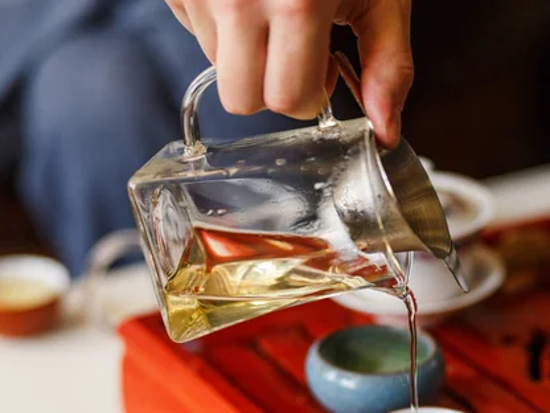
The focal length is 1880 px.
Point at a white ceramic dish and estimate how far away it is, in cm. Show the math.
Pixel: (434, 290)
Edges: (336, 302), (505, 270)
Span in the image = √((505 - 336)² + (302 - 270)²) = 172 px
Real span ≈ 9.2 cm
Depth = focal length · real span / span in the image = 1880 · 9.2 / 172 = 100.6 cm
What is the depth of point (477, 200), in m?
1.039
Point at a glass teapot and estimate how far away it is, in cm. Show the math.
Pixel: (282, 217)
Edges: (142, 236), (438, 199)
Span in the image = √((438 - 142)² + (236 - 199)²) = 298 px
Real span ≈ 12.9 cm
Depth = focal length · real span / span in the image = 1880 · 12.9 / 298 = 81.4 cm
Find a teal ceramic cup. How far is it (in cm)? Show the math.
Pixel: (370, 371)
Edges: (306, 375), (444, 367)
Span in the image = √((444 - 306)² + (375 - 367)²) = 138 px
Real span ≈ 6.8 cm
Depth = focal length · real span / span in the image = 1880 · 6.8 / 138 = 92.6 cm
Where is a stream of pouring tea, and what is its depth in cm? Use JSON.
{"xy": [413, 332], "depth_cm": 86.4}
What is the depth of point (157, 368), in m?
0.956
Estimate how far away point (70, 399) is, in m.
1.006
